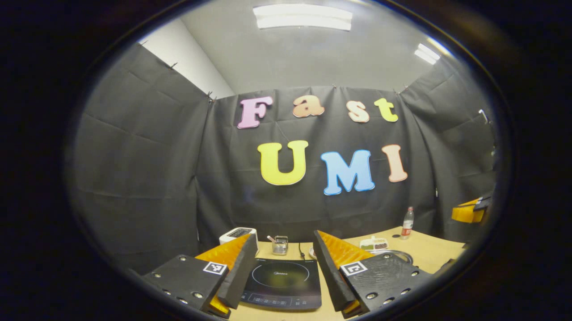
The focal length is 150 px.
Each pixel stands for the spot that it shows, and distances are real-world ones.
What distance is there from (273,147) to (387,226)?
109.7cm

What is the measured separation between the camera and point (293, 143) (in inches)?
39.42

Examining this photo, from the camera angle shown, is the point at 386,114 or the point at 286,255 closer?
the point at 286,255

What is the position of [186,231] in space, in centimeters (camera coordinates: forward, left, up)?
(69.3, 68.3, -52.9)

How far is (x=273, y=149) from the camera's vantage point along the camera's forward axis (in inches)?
39.41

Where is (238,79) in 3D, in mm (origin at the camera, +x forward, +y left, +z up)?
(2136, 883, 1793)

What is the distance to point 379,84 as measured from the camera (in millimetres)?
1928

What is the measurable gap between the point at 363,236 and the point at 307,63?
2704mm

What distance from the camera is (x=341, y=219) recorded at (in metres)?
0.848

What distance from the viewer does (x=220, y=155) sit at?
1.010 meters

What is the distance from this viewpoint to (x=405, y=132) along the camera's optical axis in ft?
3.078

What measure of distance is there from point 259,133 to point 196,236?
101.1 cm

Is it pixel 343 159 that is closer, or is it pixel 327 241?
pixel 327 241

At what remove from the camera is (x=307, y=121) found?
1.053 m

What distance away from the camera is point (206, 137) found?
1.063 metres

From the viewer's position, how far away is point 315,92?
1.144 m

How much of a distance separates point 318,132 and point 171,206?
3.892 ft

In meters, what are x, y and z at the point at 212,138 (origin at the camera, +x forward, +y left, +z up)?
(1.054, 0.602, 0.234)

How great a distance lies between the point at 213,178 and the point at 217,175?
42mm

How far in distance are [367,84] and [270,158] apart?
8.520 ft

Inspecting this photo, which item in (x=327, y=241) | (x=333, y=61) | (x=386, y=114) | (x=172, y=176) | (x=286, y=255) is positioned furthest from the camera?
(x=333, y=61)

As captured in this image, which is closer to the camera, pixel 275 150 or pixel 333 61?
pixel 275 150

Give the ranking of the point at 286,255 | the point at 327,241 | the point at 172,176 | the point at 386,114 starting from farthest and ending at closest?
the point at 386,114 → the point at 172,176 → the point at 286,255 → the point at 327,241
